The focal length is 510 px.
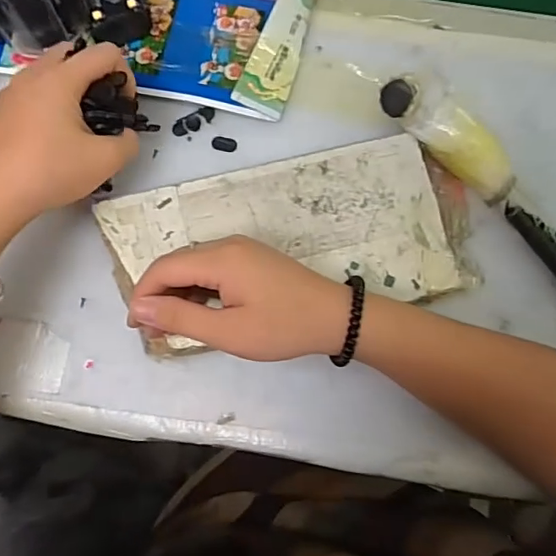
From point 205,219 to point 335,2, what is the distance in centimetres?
19.7

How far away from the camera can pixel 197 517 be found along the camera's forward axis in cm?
47.0

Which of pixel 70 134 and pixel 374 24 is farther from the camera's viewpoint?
pixel 374 24

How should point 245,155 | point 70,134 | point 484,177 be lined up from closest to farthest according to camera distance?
1. point 70,134
2. point 484,177
3. point 245,155

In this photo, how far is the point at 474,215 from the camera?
344mm

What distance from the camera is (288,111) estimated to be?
0.362 meters

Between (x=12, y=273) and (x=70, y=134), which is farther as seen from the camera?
(x=12, y=273)

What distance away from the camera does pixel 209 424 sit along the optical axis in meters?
0.334

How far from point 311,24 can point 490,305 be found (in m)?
0.239

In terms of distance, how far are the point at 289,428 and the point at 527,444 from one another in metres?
0.139

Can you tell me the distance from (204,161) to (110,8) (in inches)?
4.73

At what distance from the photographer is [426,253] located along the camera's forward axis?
325 millimetres

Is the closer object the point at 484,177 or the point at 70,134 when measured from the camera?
the point at 70,134

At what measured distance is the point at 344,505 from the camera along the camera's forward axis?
41.2 centimetres

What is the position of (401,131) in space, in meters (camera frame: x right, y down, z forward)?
(0.083, -0.098, 0.342)

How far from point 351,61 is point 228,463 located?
0.362m

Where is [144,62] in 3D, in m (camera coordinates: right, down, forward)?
(-0.096, -0.154, 0.365)

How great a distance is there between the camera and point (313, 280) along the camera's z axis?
27.5 cm

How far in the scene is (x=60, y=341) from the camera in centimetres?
34.1

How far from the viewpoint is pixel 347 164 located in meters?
0.335

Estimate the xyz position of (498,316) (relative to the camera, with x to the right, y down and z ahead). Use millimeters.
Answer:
(148, 26, 340)

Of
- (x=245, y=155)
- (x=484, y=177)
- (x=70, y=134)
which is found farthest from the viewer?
(x=245, y=155)

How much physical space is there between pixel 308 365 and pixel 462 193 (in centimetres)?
15.5
